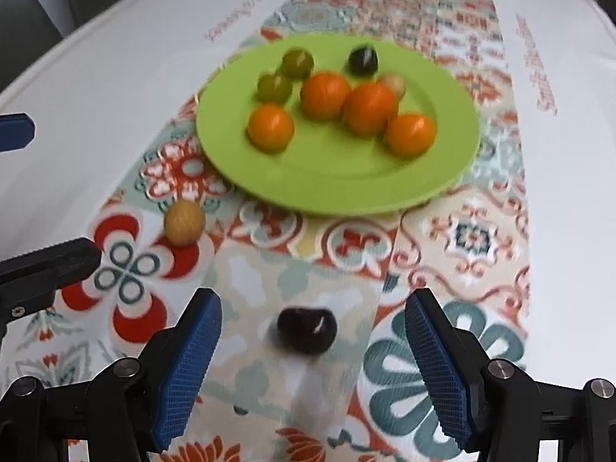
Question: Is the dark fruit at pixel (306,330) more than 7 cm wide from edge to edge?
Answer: nope

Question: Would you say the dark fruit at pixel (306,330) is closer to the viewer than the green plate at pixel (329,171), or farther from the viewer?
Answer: closer

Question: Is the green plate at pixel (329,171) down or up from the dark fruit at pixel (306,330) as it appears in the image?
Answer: up

